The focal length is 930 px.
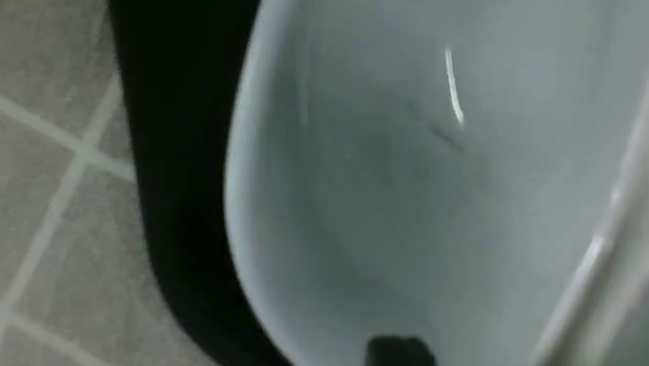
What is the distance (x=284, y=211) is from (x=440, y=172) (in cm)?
2.7

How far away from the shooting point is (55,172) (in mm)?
170

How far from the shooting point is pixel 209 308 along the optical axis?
0.549 feet

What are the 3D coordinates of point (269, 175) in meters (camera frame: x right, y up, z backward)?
(-0.009, 0.001, -0.151)

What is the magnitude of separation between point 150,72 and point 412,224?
52 mm

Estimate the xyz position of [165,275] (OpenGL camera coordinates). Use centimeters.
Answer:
(-2.9, -1.7, -16.7)

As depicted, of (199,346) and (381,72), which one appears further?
(199,346)

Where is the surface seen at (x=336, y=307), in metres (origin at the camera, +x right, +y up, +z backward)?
(0.002, -0.021, -0.161)

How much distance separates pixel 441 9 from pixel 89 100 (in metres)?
0.064

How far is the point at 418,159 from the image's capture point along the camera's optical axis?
0.158 metres

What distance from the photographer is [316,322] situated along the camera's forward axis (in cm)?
15.8

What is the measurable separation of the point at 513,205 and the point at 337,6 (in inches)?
1.80

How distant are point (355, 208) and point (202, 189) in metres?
0.027

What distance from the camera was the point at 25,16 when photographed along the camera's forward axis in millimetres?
160

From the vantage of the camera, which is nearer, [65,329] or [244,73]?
[244,73]

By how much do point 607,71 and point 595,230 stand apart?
0.090 ft

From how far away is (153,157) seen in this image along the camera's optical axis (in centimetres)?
15.8

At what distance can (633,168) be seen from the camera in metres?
0.156

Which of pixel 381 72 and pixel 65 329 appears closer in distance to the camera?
pixel 381 72

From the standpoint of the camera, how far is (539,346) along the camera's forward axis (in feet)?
0.553

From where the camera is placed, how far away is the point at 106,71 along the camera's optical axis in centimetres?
16.1
